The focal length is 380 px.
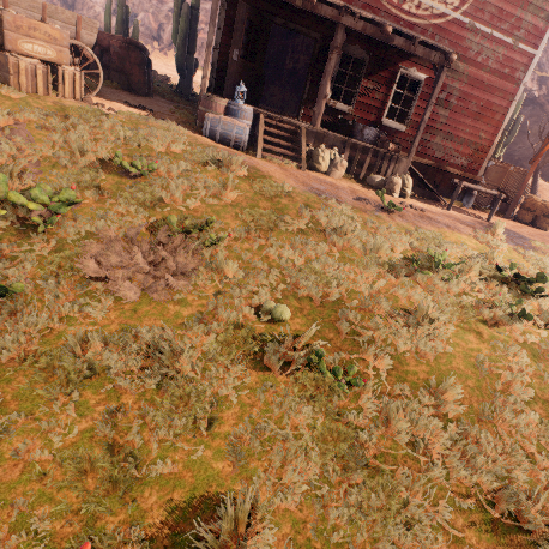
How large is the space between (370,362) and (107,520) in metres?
2.93

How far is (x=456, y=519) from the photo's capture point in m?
3.06

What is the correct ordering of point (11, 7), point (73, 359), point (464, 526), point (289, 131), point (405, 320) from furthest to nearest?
1. point (289, 131)
2. point (11, 7)
3. point (405, 320)
4. point (73, 359)
5. point (464, 526)

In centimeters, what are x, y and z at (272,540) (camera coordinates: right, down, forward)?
(-1, 197, 265)

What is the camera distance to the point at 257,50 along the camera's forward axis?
467 inches

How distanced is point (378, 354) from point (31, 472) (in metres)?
3.46

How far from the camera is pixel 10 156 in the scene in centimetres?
636

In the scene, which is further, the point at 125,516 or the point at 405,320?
the point at 405,320

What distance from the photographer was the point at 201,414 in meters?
3.49

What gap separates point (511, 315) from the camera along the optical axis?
556cm

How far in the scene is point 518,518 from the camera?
3.15 m

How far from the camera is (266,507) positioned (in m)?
2.65

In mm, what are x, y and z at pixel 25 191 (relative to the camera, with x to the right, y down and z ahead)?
(-3473, -1127, 5885)

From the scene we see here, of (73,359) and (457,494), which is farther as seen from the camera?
(73,359)

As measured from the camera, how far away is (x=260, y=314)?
15.8ft

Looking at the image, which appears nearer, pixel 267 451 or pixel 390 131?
pixel 267 451

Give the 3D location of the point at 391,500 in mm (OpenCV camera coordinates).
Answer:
(1008, 1946, 3032)

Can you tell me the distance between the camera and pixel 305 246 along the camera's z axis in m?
6.17

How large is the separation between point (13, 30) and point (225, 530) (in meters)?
9.06

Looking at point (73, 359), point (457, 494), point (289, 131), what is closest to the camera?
point (457, 494)

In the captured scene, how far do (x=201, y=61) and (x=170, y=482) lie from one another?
37.4m

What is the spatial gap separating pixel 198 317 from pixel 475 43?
13302mm

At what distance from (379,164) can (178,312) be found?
30.4ft
